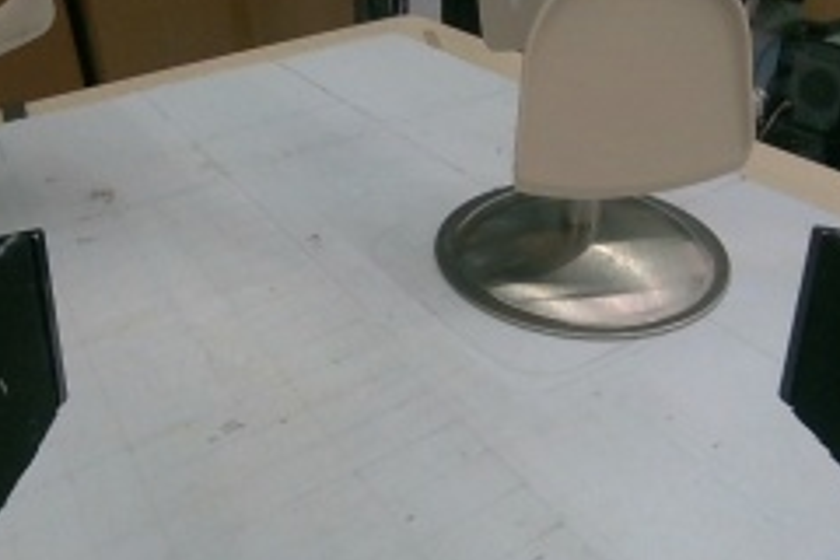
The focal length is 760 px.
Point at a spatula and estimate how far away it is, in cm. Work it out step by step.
Location: (635, 78)
Endpoints: (547, 3), (740, 3)
Apparent size = 740 - 547 = 193 px
True size: about 7.3 cm
Depth = focal length * true size / apparent size = 760 * 7.3 / 193 = 28.7 cm
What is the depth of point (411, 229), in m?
0.435
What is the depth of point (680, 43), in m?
0.297
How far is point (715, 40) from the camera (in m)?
0.296
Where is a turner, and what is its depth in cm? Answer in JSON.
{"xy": [15, 22], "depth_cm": 37.0}
